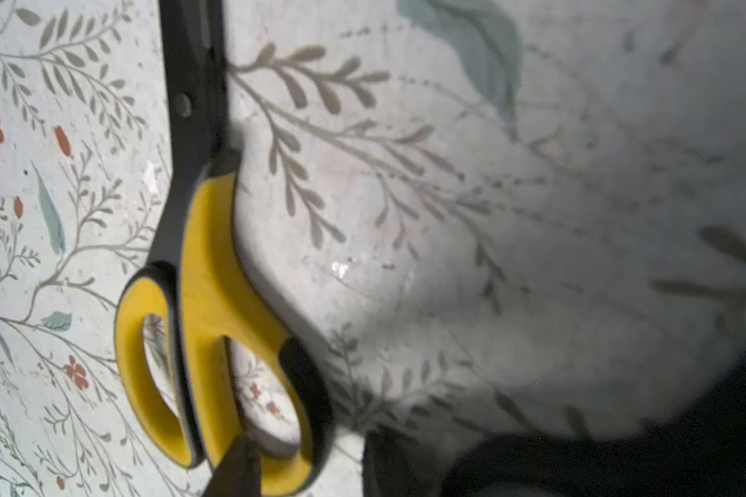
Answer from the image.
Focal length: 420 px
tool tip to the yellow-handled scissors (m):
0.047
